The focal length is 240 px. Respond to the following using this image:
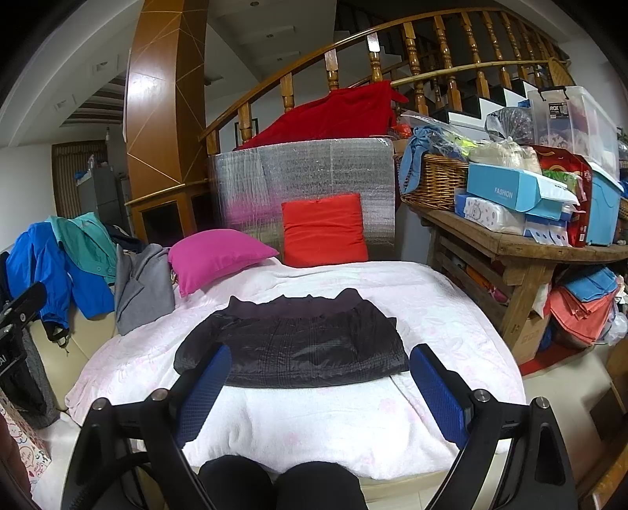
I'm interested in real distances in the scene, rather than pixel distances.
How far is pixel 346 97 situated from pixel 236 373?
1.331 m

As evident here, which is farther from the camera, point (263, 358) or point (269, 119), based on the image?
point (269, 119)

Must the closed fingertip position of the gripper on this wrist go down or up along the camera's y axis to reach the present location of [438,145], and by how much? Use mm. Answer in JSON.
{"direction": "up", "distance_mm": 509}

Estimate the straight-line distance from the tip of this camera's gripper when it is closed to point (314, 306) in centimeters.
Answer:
57.8

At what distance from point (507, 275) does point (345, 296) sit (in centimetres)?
51.6

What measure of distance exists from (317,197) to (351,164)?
0.865ft

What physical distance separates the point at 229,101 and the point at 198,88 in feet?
11.096

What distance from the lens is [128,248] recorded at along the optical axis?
924 millimetres

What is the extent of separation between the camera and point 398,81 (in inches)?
38.48

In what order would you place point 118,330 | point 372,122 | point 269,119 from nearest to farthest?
1. point 118,330
2. point 372,122
3. point 269,119

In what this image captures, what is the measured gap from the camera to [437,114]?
1118mm

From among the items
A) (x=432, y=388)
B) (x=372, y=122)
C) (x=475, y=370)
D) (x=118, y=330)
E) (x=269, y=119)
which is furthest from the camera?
(x=269, y=119)

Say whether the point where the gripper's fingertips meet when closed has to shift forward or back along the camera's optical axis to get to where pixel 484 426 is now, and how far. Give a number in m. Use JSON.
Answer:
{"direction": "back", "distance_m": 0.079}

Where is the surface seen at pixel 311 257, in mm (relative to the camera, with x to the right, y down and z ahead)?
(-29, -84, 1127)

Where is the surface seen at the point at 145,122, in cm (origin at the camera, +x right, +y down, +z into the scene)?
(-94.0, -83.3, 85.7)

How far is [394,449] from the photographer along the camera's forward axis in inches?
13.00

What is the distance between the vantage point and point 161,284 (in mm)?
838

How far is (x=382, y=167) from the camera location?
1.141 meters

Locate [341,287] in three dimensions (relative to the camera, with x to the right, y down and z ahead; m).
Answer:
(0.086, 0.045, 0.870)

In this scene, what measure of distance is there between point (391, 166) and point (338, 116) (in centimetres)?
39.2

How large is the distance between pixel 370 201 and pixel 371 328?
35.18 inches

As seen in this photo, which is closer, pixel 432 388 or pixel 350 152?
pixel 432 388

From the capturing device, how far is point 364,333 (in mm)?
536

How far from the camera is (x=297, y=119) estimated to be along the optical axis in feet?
3.556

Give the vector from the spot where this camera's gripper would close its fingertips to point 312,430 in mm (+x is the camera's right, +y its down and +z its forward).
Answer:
(-12, 252, 251)

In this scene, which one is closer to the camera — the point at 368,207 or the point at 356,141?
the point at 356,141

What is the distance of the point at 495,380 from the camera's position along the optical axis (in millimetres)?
404
